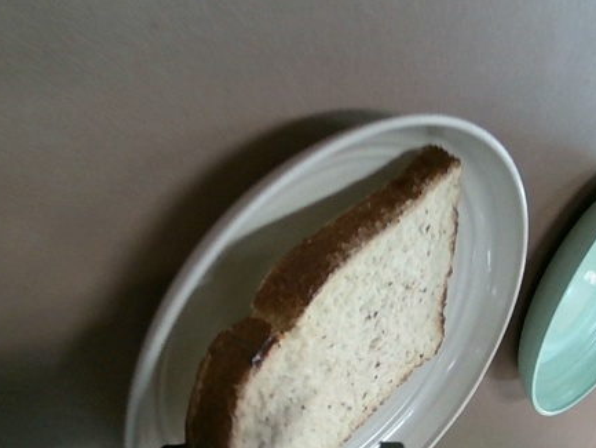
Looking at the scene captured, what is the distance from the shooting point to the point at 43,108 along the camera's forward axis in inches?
5.25

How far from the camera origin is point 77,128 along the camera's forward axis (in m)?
0.140

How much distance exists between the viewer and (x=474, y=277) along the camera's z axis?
0.865ft

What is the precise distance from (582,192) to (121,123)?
0.292 meters

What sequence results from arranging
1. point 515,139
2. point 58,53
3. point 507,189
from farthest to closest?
point 515,139, point 507,189, point 58,53

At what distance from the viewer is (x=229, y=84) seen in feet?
0.525

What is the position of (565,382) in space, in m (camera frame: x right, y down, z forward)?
(0.215, 0.127, 0.410)

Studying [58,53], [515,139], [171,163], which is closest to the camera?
[58,53]

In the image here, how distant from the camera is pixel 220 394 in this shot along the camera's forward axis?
143 millimetres

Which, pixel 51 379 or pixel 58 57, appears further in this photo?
pixel 51 379

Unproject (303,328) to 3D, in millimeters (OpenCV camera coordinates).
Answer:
(2, 31, 154)

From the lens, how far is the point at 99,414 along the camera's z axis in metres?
0.175

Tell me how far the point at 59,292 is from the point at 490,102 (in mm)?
190

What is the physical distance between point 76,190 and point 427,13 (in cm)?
13.5

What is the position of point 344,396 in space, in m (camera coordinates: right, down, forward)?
(0.017, 0.062, 0.186)

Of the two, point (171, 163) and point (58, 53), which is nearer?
point (58, 53)

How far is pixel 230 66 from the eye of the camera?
0.520 ft

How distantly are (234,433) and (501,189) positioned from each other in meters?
0.154

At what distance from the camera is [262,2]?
15.7 cm

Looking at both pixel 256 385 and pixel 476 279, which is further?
pixel 476 279

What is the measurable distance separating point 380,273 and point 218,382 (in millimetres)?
67

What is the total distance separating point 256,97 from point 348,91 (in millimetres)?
37

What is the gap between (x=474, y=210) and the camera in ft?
0.784
